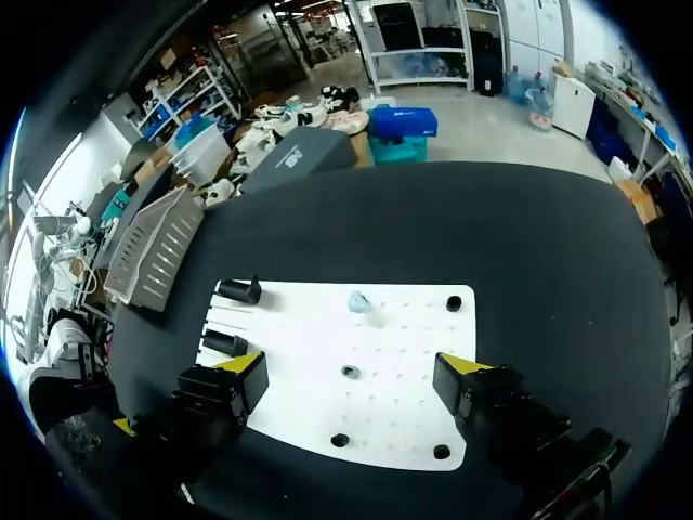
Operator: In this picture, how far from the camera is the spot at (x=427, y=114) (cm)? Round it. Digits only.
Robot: 95
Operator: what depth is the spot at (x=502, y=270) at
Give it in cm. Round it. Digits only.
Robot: 18
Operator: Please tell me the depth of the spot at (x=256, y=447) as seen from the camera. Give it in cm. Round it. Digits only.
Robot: 17
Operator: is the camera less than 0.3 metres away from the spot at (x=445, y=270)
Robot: yep
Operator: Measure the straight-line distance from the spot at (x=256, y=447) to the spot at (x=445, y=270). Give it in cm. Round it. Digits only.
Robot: 26
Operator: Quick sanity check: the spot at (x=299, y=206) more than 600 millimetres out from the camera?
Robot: nope
